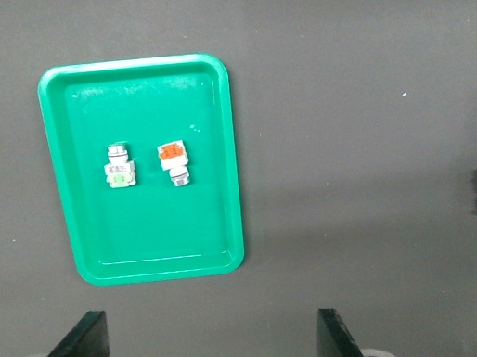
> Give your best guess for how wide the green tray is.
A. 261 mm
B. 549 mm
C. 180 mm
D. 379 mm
A
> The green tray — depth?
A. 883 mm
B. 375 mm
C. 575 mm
C
